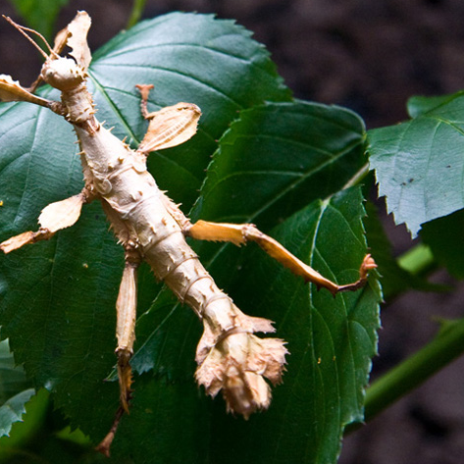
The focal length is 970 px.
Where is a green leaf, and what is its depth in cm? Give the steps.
Pixel: (50, 173)
Endpoints: (12, 346), (194, 17)
Size in pixels = √((194 - 12)² + (346 - 17)²) = 376 px
True size ≈ 7.5 cm
Depth = focal length · true size / size in pixels = 970 · 7.5 / 376 = 19.3 cm
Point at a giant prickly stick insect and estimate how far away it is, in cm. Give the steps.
Pixel: (154, 231)
Endpoints: (13, 23), (268, 403)
Size in pixels = √((268 - 13)² + (403 - 23)²) = 458 px
True size ≈ 9.0 cm
Depth = focal length · true size / size in pixels = 970 · 9.0 / 458 = 19.1 cm
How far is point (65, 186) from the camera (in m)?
0.195
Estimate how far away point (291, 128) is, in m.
0.192
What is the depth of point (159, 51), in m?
0.201
